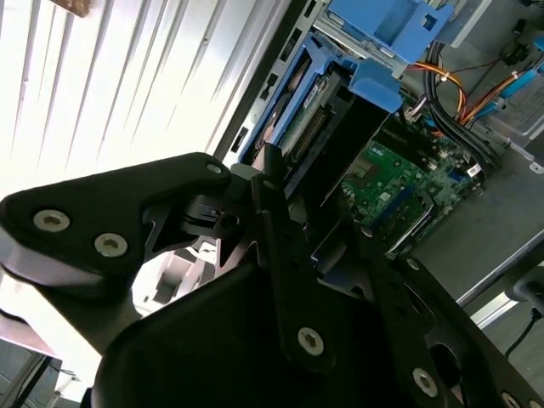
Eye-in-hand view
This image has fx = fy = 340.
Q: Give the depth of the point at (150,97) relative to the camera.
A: Around 18.1 inches.
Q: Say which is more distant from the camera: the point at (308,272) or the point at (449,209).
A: The point at (449,209).
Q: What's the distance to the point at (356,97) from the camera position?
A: Around 4.8 inches.
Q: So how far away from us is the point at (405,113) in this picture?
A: Around 16.4 inches.
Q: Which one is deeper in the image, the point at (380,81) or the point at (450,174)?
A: The point at (450,174).
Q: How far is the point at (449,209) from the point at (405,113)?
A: Around 7.2 inches.
